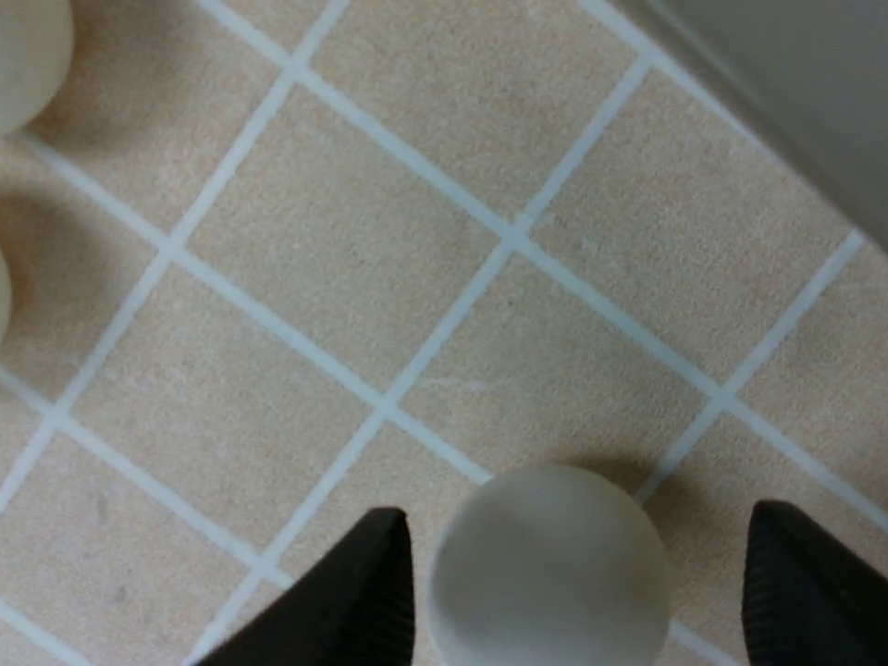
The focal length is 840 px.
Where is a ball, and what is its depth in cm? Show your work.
Pixel: (548, 590)
Opposite edges: (431, 565), (666, 565)
Size in the image = 666 − 431 = 235 px
True size ≈ 3.7 cm
Distance = focal length × true size ÷ size in the image = 840 × 3.7 ÷ 235 = 13.2 cm
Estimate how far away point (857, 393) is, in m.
0.151
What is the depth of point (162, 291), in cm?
15.4
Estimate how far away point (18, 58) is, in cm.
13.0
